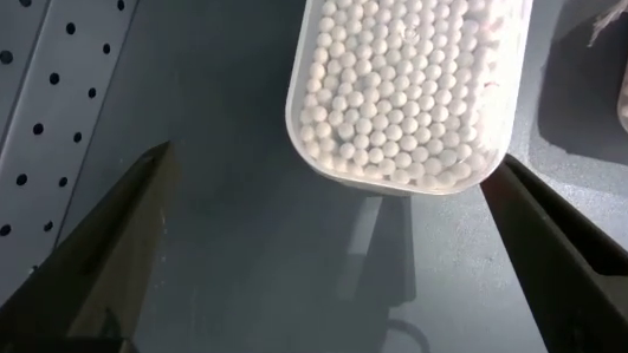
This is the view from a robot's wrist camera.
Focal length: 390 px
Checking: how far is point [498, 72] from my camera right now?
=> About 110 mm.
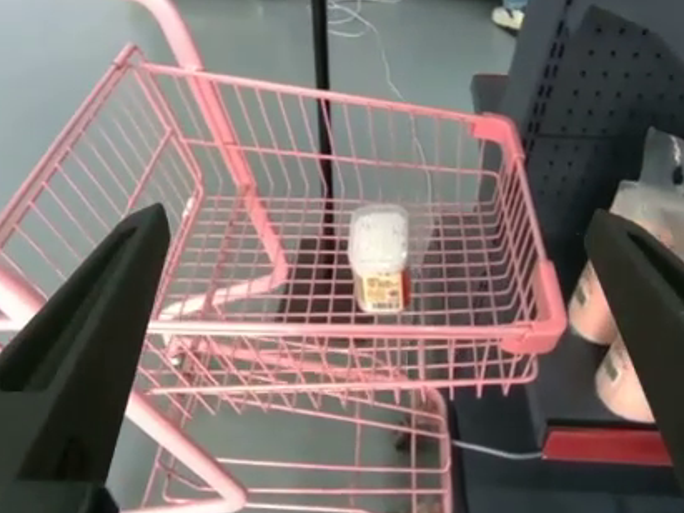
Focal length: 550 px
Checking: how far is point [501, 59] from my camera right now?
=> About 2002 mm.
